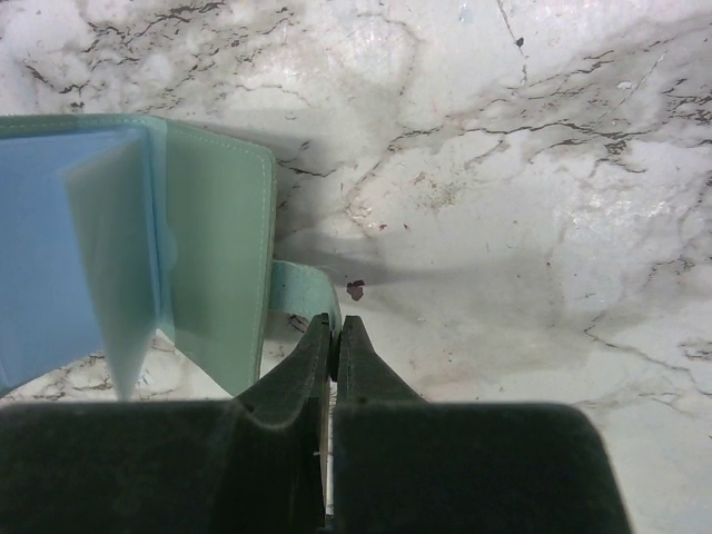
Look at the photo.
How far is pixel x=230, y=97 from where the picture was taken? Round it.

About 16 cm.

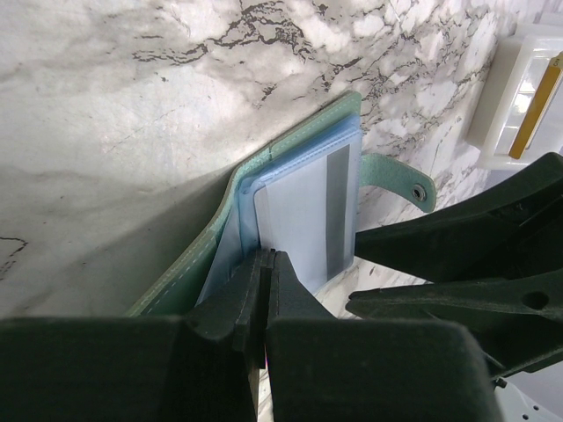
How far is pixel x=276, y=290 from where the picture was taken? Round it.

About 10 cm.

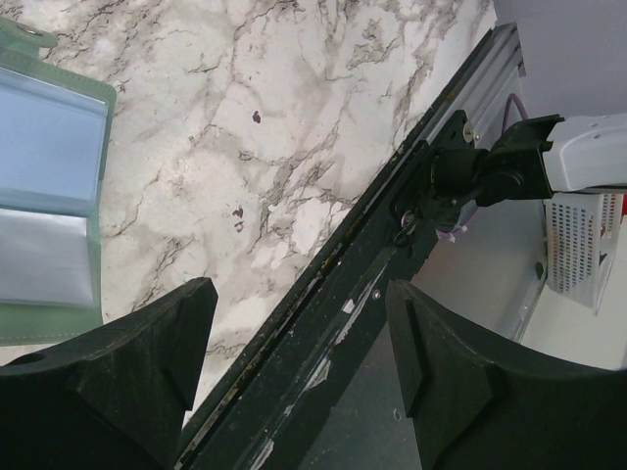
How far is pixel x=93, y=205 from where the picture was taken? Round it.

About 23 cm.

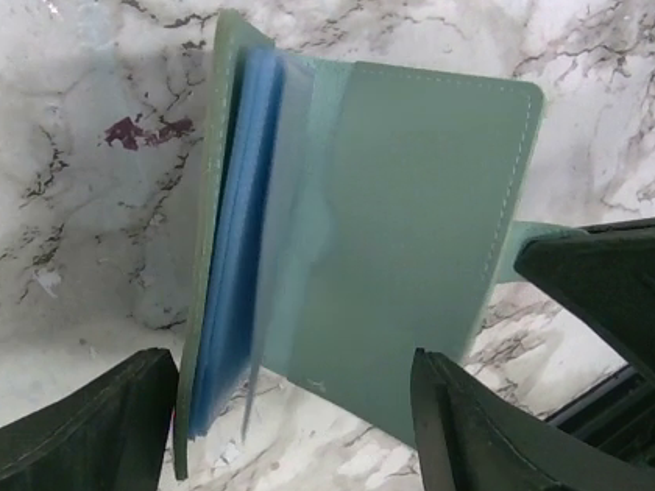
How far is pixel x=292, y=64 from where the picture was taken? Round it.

About 14 cm.

